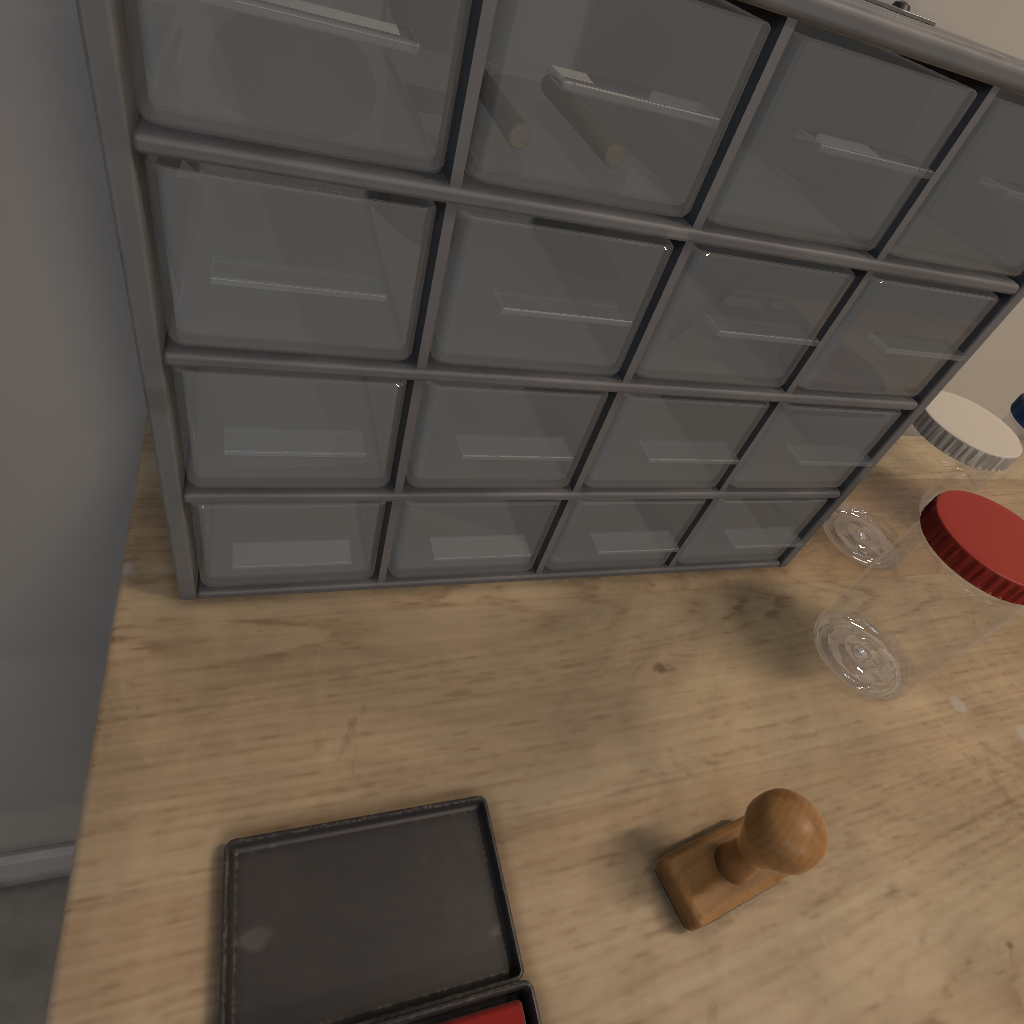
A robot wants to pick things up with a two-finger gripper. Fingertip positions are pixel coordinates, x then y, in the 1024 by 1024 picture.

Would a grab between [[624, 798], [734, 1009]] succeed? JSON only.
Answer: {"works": false, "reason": "misses"}

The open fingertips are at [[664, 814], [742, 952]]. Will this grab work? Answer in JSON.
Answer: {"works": false, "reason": "misses"}

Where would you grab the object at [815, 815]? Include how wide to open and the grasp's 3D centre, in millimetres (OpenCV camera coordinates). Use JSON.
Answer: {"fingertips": [[721, 785], [801, 913]], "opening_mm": 53, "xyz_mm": [104, 141, 272]}

